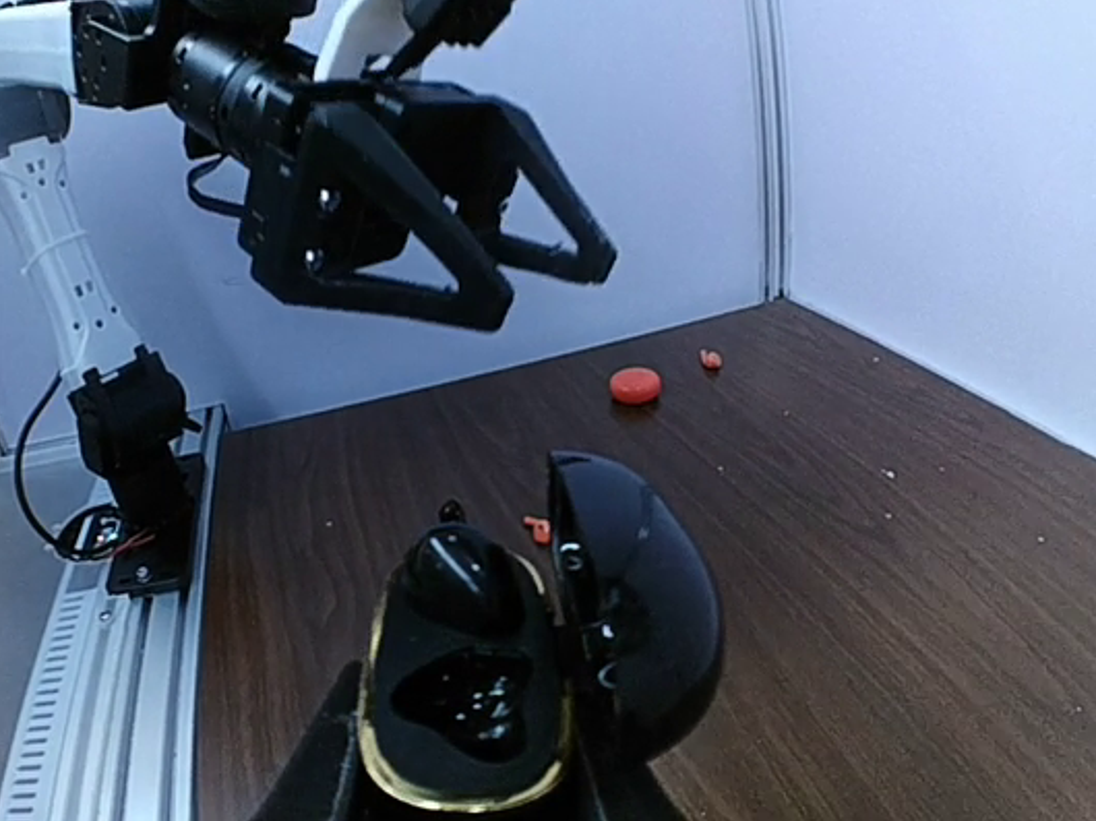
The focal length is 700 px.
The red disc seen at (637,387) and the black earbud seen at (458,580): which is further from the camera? the red disc
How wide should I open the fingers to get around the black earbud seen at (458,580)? 15 mm
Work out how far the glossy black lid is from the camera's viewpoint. 76 mm
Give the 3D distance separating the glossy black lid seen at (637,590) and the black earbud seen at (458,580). 22 mm
